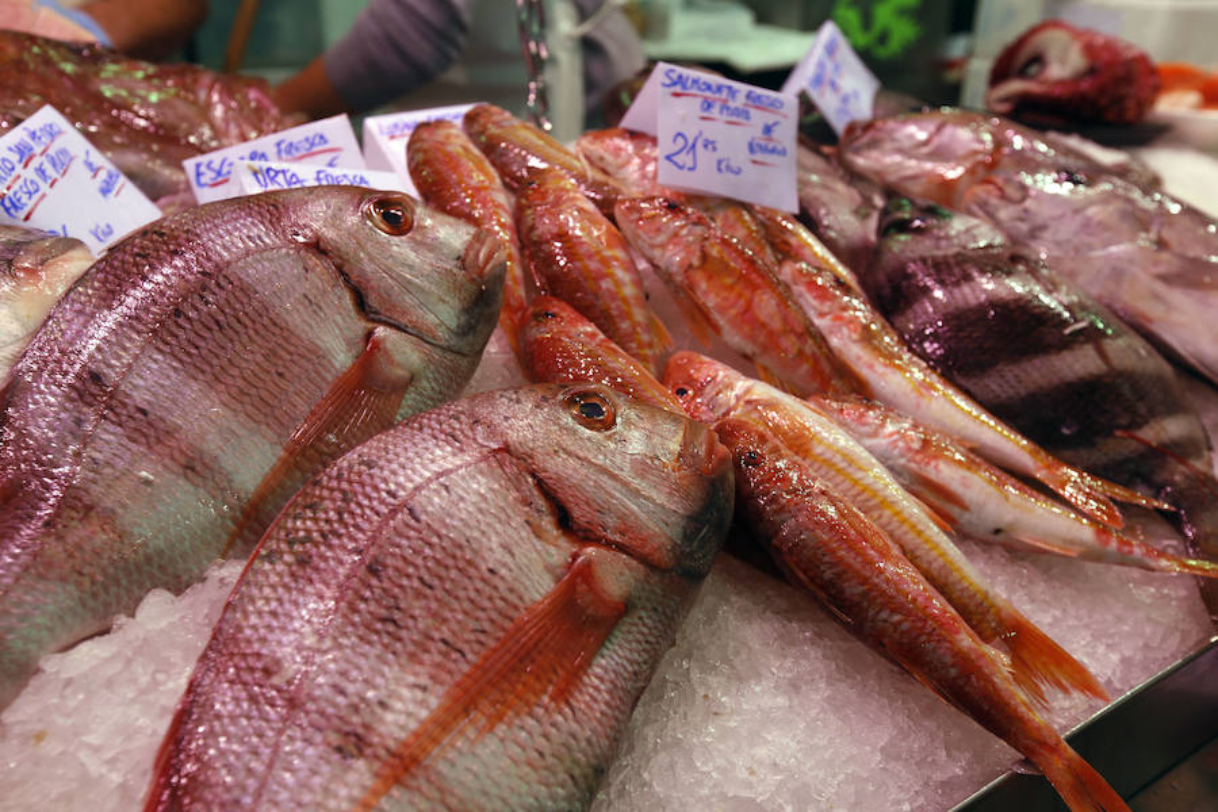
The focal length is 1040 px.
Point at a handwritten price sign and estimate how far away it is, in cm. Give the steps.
Pixel: (720, 136)
Opposite edges: (639, 92), (793, 175)
Size in the image = sqrt((793 - 639)**2 + (175 - 92)**2) = 175 px
Real size ~ 10.1 cm
Depth = focal length * real size / size in the image = 1040 * 10.1 / 175 = 60.0 cm
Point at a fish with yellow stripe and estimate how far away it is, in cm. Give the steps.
Pixel: (883, 509)
Opposite edges: (684, 351), (1102, 696)
Size in the image = sqrt((1102 - 684)**2 + (696 - 351)**2) = 542 px
Real size ~ 23.8 cm
Depth = focal length * real size / size in the image = 1040 * 23.8 / 542 = 45.7 cm
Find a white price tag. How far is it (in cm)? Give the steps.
Pixel: (275, 149)
Opposite edges: (188, 177), (353, 134)
Size in the image = sqrt((353 - 188)**2 + (177 - 134)**2) = 171 px
Real size ~ 9.5 cm
Depth = focal length * real size / size in the image = 1040 * 9.5 / 171 = 57.8 cm
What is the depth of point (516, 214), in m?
0.547
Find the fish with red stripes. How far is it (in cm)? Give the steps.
Pixel: (468, 200)
Opposite edges: (425, 122), (525, 303)
Size in the image = sqrt((525 - 425)**2 + (303 - 122)**2) = 207 px
Real size ~ 11.0 cm
Depth = focal length * real size / size in the image = 1040 * 11.0 / 207 = 55.3 cm
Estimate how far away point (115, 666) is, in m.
0.372
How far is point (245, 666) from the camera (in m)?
0.328
